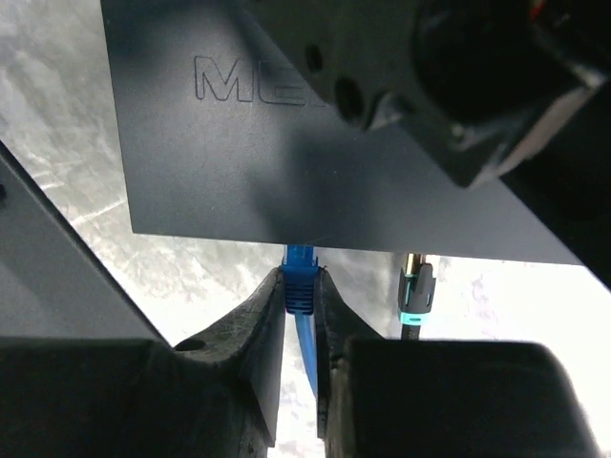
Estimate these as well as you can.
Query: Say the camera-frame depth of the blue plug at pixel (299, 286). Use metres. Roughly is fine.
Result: About 0.14 metres from the camera.
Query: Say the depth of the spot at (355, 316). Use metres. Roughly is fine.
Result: About 0.09 metres from the camera.
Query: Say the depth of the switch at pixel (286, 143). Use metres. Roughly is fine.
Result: About 0.11 metres from the camera.
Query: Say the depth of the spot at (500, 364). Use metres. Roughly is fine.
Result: About 0.03 metres from the camera.
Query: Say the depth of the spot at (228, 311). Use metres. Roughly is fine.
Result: About 0.10 metres from the camera.
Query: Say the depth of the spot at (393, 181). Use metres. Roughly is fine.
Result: About 0.11 metres from the camera.
